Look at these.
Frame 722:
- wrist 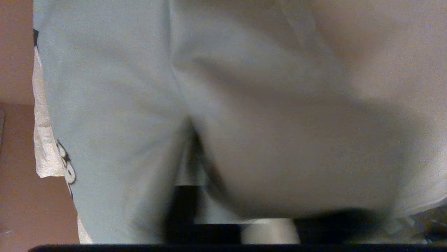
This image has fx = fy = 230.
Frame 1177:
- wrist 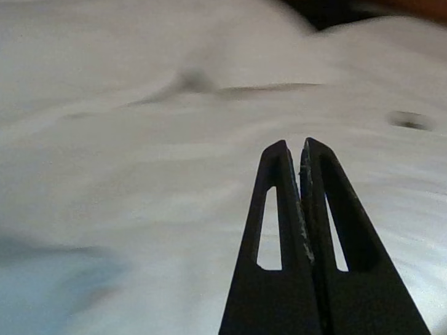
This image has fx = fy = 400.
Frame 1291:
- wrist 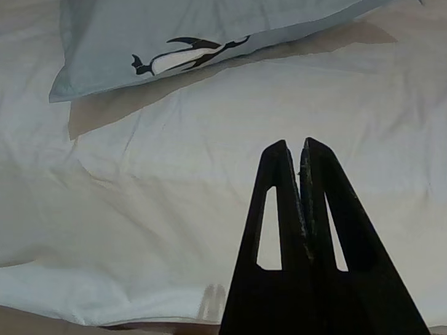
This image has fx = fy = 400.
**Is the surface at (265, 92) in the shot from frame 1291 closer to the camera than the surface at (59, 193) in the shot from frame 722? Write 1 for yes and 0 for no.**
1

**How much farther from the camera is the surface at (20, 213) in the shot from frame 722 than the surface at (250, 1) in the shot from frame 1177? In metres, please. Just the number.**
0.83

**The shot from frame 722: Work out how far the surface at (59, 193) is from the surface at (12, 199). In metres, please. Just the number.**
0.33

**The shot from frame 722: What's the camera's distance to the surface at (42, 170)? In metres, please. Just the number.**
1.44

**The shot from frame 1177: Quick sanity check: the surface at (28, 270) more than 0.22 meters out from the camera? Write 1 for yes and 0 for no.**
1

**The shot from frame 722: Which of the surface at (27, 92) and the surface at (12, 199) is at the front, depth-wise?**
surface at (12, 199)

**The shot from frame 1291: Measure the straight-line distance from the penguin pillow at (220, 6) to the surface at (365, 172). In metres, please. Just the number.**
0.21

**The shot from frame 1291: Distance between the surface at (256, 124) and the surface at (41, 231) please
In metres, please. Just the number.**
0.28

